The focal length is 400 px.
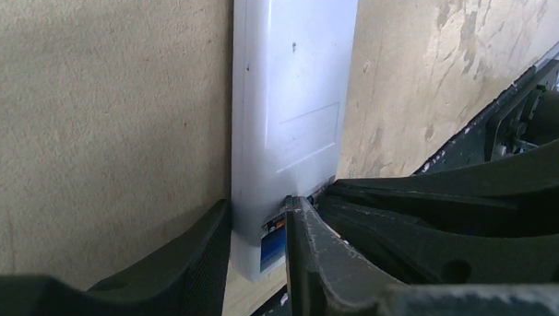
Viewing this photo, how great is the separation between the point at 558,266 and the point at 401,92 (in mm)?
162

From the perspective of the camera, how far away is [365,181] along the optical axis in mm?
159

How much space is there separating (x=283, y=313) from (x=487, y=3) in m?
0.25

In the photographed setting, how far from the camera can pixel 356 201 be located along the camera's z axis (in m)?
0.16

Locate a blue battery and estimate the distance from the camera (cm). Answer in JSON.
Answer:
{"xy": [272, 247], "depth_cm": 16.1}

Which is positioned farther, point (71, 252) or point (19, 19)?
point (71, 252)

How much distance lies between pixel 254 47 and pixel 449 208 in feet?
0.26

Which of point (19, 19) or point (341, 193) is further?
point (341, 193)

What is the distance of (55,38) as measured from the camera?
0.09m

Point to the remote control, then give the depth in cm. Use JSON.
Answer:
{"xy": [293, 52], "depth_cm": 12.3}

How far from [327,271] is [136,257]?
7.8 cm

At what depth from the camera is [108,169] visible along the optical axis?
0.379 feet

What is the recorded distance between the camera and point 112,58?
10.5 centimetres

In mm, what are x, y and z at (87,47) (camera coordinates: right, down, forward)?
(-49, -28, 100)

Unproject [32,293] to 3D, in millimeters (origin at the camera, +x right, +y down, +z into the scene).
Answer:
(-22, 12, 35)

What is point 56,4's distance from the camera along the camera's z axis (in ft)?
0.30

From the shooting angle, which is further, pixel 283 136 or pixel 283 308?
pixel 283 308

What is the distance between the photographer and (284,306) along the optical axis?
0.21 m

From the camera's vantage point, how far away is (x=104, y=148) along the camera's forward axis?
0.11m
